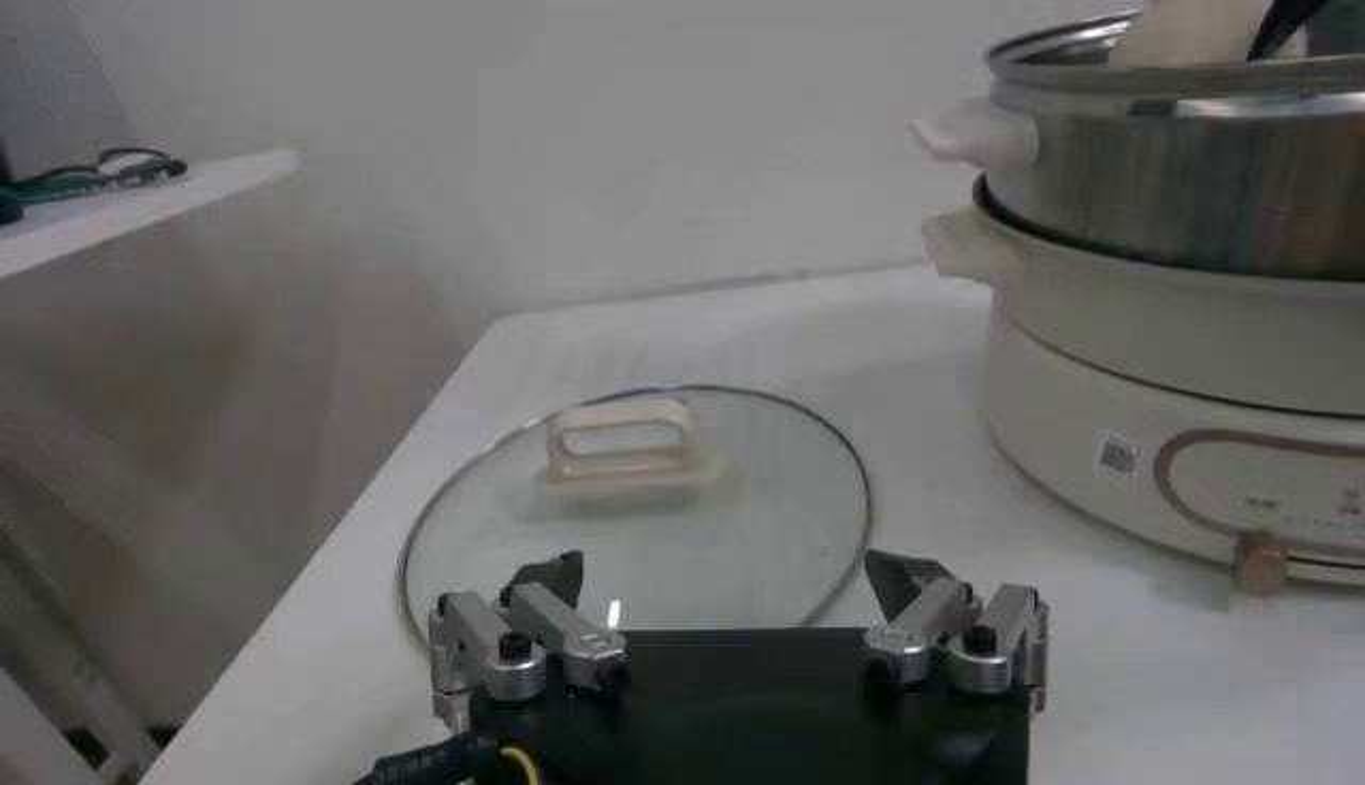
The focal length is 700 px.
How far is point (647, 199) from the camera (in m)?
0.704
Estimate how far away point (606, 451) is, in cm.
42.6
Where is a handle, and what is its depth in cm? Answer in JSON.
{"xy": [984, 135], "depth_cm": 32.2}
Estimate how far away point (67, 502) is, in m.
0.956
